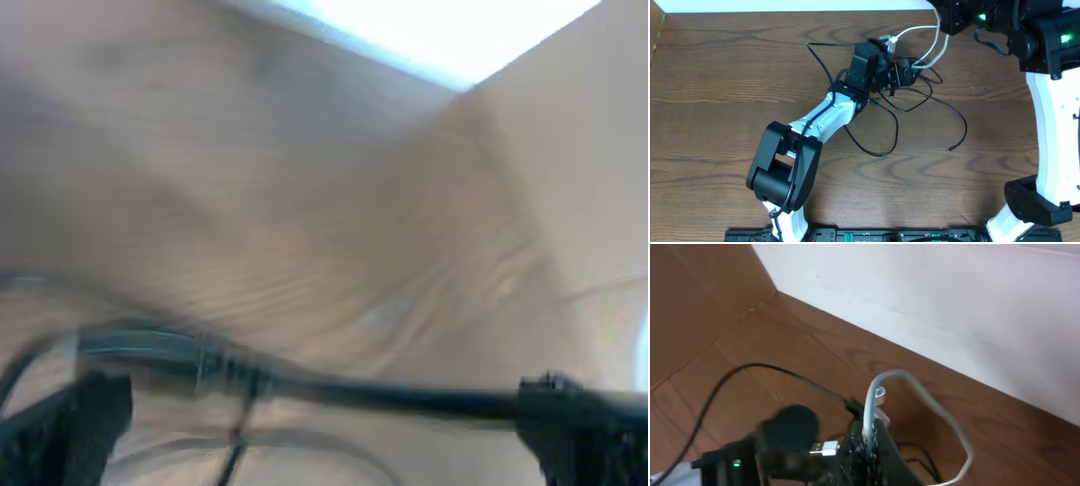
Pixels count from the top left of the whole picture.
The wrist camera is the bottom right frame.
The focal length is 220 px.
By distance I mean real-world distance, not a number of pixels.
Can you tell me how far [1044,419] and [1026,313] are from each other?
0.919 ft

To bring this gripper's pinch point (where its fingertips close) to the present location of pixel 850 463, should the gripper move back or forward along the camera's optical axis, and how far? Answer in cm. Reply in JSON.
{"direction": "back", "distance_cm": 2.9}

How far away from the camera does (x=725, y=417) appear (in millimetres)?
664

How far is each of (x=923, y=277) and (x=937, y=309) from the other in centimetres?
7.7

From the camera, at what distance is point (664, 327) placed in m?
0.762

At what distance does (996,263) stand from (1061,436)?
1.317 ft

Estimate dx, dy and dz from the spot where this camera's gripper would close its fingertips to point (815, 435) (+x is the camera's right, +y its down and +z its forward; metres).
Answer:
(-0.055, 0.048, 0.160)

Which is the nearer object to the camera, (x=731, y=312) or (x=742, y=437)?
(x=742, y=437)

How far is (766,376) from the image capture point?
72.5cm

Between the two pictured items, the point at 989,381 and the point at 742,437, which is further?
the point at 742,437

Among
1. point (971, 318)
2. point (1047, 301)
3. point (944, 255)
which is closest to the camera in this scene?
point (1047, 301)

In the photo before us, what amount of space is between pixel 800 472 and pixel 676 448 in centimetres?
62.3

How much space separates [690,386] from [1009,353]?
0.977m

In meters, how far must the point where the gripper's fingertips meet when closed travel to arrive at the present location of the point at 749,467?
0.259

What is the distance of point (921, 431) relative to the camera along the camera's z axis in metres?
0.526

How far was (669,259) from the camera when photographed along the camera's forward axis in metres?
0.691

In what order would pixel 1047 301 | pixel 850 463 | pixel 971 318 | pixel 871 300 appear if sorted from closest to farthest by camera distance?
pixel 850 463 < pixel 1047 301 < pixel 971 318 < pixel 871 300

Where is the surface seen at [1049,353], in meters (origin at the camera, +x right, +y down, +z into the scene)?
(0.337, -0.018, 0.390)

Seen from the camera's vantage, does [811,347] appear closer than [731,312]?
Yes

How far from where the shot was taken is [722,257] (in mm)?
788

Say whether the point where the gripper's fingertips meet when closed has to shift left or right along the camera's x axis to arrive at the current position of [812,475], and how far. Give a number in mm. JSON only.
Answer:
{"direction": "left", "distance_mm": 63}

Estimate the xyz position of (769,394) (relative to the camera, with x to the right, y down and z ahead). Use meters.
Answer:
(-0.292, 0.094, 0.681)

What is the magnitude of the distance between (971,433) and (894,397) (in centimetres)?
20.2

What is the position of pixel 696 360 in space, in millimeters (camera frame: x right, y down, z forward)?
(-654, -14, 846)

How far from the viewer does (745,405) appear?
2.217 feet

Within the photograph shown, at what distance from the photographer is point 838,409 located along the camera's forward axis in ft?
1.980

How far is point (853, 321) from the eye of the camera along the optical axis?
763 mm
